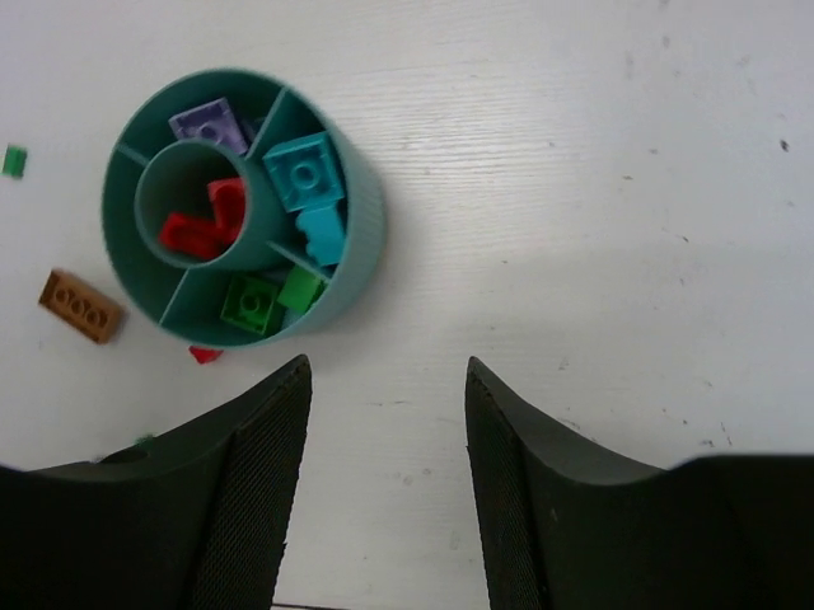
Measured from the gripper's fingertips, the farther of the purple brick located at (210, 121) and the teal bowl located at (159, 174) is the purple brick.
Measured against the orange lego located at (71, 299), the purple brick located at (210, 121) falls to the right in the image.
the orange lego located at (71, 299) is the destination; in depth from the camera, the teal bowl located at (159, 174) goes farther
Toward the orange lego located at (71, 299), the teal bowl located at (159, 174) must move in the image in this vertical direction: down.
